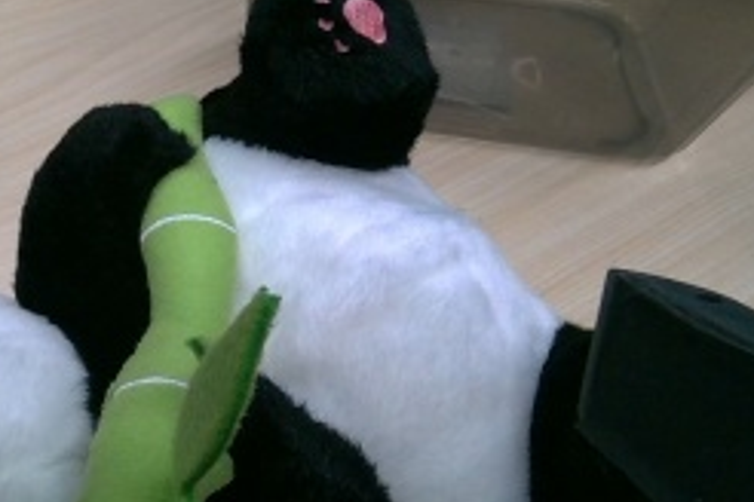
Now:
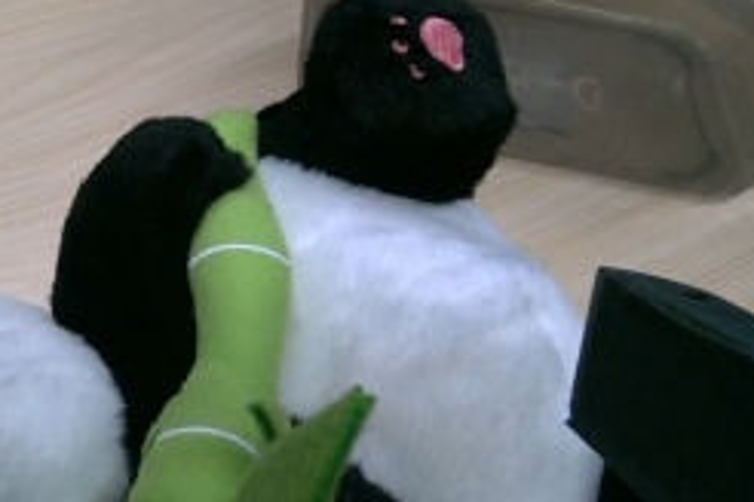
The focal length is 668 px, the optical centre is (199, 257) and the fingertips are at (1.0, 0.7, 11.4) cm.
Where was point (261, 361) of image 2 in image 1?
[210, 318]
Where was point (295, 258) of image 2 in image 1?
[241, 226]
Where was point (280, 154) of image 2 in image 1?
[223, 134]
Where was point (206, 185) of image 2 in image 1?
[153, 163]
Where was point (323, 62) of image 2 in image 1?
[255, 44]
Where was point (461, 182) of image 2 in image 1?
[393, 148]
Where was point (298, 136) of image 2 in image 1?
[239, 115]
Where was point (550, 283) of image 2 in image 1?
[479, 234]
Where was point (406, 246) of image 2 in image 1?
[343, 209]
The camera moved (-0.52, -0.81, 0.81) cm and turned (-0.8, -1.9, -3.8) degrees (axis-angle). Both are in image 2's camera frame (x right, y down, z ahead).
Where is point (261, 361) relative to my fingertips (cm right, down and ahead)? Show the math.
In image 1: (210, 318)
Lens distortion: small
Without the rotation = (210, 318) rotated by (0.8, 1.9, 3.8) degrees = (228, 310)
Parallax in y = 310 - 361 = -51 px
Pixels from centre = 310 - 257 = 53 px
Depth = (focal length · move down - pixels from centre · move ahead) / parallax = (668 · (-0.81) - 53 · 0.81) / (-51) = (-541.08 - 42.93) / (-51) = -584.01 / (-51) = 11.5 cm
Right of the camera = (x - centre x) · depth / focal length = (261 - 199) · 11.5 / 668 = 1.1 cm
Down from the camera = (y - centre y) · depth / focal length = (361 - 257) · 11.5 / 668 = 1.8 cm
Offset = (right, down, depth) - fingertips = (1.1, 1.8, 11.5) - (1.0, 0.7, 11.4) = (0.1, 1.1, 0.1) cm
Is that point where the fingertips would close? maybe
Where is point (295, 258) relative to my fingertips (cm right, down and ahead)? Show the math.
In image 1: (241, 226)
Lens distortion: small
Without the rotation = (241, 226) rotated by (0.8, 1.9, 3.8) degrees = (266, 220)
Parallax in y = 220 - 258 = -38 px
Pixels from centre = 220 - 257 = -37 px
Depth = (focal length · move down - pixels from centre · move ahead) / parallax = (668 · (-0.81) - (-37) · 0.81) / (-38) = (-541.08 - (-29.97)) / (-38) = -511.11 / (-38) = 13.5 cm
Right of the camera = (x - centre x) · depth / focal length = (295 - 199) · 13.5 / 668 = 1.9 cm
Down from the camera = (y - centre y) · depth / focal length = (258 - 257) · 13.5 / 668 = 0.0 cm
Offset = (right, down, depth) - fingertips = (1.9, 0.0, 13.5) - (1.0, 0.7, 11.4) = (0.9, -0.7, 2.1) cm
Is that point where the fingertips would close? no
